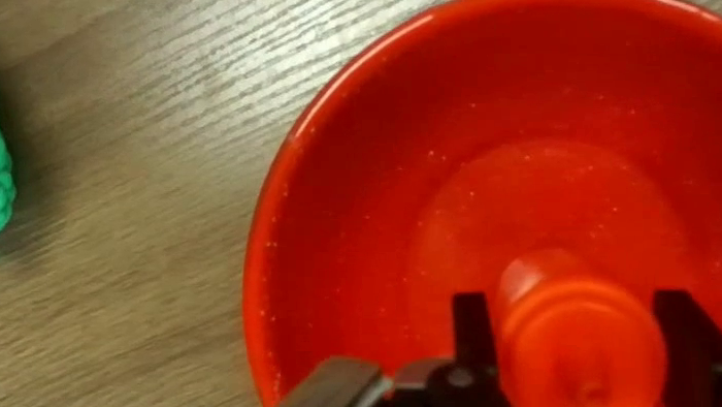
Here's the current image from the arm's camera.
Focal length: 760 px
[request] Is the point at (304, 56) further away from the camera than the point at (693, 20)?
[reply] yes
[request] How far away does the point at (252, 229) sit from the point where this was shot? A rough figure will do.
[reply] 198 millimetres
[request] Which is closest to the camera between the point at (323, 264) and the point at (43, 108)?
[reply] the point at (323, 264)
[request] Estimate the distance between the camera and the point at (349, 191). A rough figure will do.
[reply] 217 millimetres
